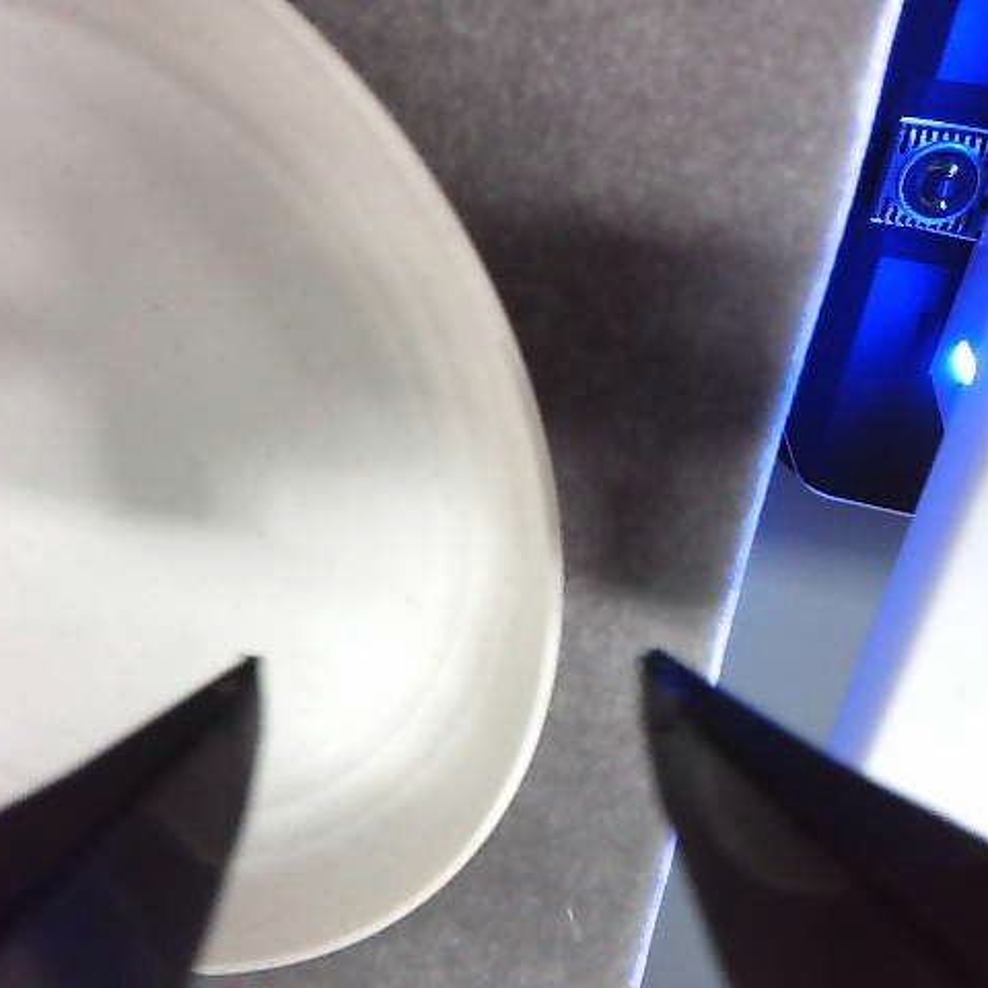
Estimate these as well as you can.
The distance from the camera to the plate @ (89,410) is 163 millimetres.
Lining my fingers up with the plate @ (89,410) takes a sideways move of 63 millimetres left.
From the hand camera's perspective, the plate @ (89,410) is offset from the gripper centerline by 28 millimetres up.
